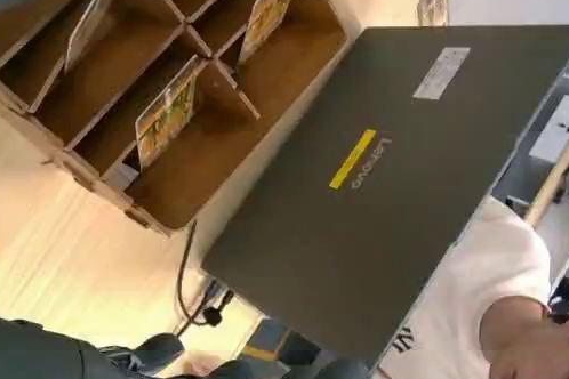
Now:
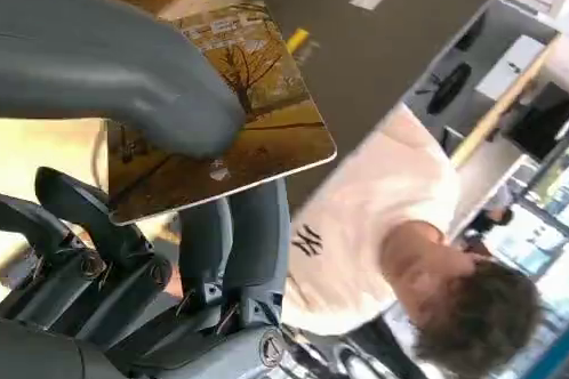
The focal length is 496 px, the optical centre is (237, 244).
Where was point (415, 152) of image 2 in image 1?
[492, 226]
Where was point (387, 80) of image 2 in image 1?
[475, 163]
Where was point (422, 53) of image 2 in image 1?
[505, 131]
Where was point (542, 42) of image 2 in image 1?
out of view
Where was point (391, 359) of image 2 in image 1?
out of view
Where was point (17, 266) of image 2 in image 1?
out of view
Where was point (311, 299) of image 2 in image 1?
out of view
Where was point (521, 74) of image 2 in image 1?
out of view
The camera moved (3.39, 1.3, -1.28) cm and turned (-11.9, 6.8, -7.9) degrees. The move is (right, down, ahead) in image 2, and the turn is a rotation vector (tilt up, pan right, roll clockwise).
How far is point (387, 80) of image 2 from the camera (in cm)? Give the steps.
Same point in image 1: (475, 163)
Lens distortion: small
With the camera's turn undone = (475, 163) rotated by (11.9, -6.8, 7.9) degrees = (432, 90)
Parallax in x = 432 - 387 = 45 px
Pixels from centre = 432 - 237 = 195 px
Depth = (focal length * move right - pixels from centre * move ahead) / parallax = (496 * 3.39 - 195 * (-1.28)) / 45 = (1681.44 - (-249.6)) / 45 = 1931.04 / 45 = 42.9 cm
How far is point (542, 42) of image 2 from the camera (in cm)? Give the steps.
Same point in image 1: out of view, so can't triangulate
Depth by eye: about 258.3 cm
